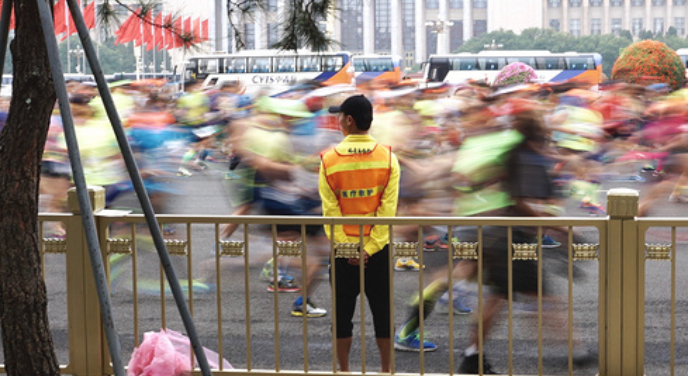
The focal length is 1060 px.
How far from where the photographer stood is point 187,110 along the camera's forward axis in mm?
13849

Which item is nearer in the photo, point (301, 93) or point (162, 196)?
point (162, 196)

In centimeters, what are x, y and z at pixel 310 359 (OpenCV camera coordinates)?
(-21, 108, 670)

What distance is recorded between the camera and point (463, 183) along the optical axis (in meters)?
7.44

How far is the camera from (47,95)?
3.95 m

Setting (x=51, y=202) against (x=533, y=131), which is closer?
(x=533, y=131)

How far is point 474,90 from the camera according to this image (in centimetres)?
1563

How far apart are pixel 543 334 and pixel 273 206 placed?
9.33 feet

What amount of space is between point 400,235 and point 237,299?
1537 mm

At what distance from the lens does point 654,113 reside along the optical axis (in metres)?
14.8

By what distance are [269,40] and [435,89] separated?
13.3 metres

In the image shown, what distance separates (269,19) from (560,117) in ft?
27.0

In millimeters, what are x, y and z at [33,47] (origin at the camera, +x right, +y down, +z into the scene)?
(-1183, -535, 3986)

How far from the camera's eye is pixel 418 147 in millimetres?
9416

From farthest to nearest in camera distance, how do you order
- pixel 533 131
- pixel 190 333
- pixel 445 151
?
1. pixel 445 151
2. pixel 533 131
3. pixel 190 333

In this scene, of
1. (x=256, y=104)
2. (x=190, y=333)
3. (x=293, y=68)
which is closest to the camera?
(x=190, y=333)

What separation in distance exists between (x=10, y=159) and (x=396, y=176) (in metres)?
2.27

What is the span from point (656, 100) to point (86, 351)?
534 inches

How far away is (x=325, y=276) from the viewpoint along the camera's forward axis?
25.3ft

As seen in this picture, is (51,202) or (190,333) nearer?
(190,333)

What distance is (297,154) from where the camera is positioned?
903 centimetres

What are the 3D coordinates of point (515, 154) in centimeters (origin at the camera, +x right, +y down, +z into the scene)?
(108, -21, 671)

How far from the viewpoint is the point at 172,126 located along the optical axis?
1168 cm
